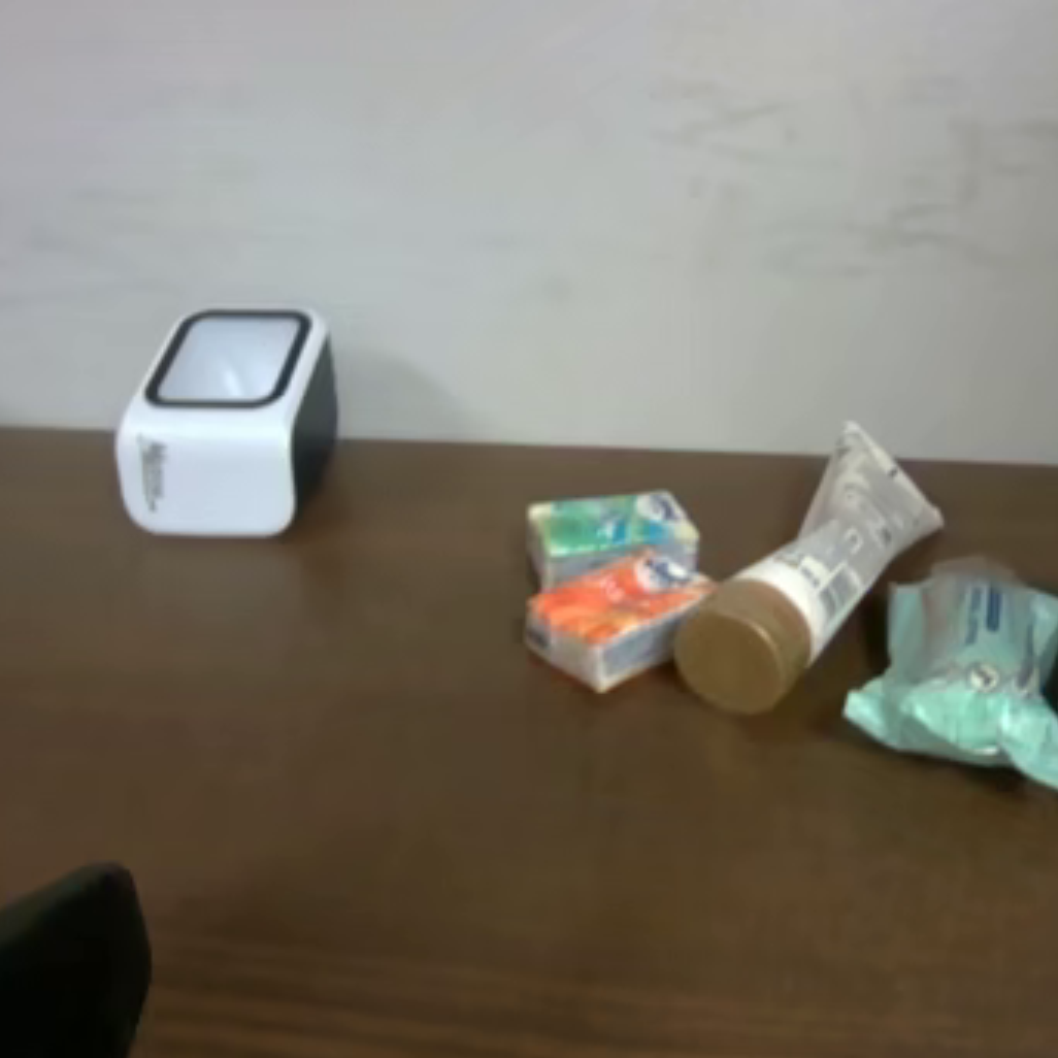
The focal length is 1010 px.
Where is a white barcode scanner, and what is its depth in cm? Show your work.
Pixel: (230, 419)
Endpoints: (119, 422), (335, 422)
Span in pixels = 335 − 119 = 216 px
True span ≈ 11.3 cm
Depth = focal length × true span ÷ span in pixels = 1010 × 11.3 ÷ 216 = 52.8 cm
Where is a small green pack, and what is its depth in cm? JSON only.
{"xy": [607, 533], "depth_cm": 47.9}
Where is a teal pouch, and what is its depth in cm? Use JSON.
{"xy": [969, 669], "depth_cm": 35.8}
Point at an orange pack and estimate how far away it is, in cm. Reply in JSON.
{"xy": [617, 620], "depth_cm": 41.5}
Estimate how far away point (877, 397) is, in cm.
61.2
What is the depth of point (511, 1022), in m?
0.276
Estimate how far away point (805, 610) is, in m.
0.394
